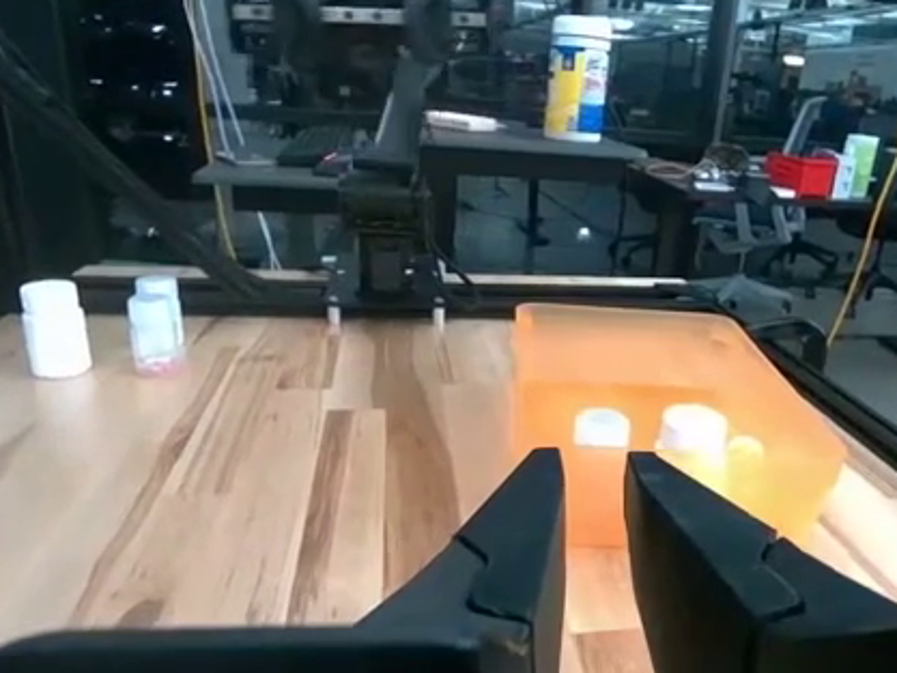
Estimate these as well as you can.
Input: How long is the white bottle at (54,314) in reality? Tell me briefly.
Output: That's around 7.7 centimetres.
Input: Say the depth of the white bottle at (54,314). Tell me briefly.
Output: The depth is 53.4 centimetres.
